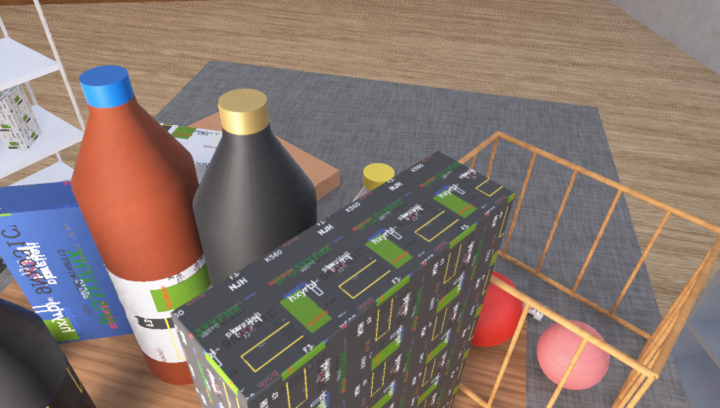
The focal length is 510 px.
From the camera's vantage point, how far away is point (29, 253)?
0.45 m

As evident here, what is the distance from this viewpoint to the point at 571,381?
1.584 ft

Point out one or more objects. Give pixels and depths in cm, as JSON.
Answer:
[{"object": "ball", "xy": [562, 351], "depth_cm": 48.4}, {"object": "box", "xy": [59, 263], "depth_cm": 46.7}, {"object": "bottle", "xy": [140, 215], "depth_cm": 36.4}]

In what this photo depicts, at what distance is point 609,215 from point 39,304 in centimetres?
57.4

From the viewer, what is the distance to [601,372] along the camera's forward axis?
0.48m

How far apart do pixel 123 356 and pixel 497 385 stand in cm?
37.6

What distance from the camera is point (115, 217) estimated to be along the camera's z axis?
1.184 feet

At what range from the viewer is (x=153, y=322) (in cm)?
44.0

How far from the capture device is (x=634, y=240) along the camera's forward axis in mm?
686

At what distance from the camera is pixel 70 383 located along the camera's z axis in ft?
1.16

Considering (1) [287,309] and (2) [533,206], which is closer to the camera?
(1) [287,309]

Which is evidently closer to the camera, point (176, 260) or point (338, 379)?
point (338, 379)

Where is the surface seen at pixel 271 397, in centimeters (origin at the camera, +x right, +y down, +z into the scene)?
(-3.7, 8.0, 21.1)

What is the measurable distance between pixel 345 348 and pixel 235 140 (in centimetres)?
15.2

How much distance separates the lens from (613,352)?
35.6cm

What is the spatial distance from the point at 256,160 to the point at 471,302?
173 mm

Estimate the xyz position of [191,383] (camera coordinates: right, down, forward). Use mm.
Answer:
(-168, 179, 508)

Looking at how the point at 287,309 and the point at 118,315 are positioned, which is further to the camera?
the point at 118,315
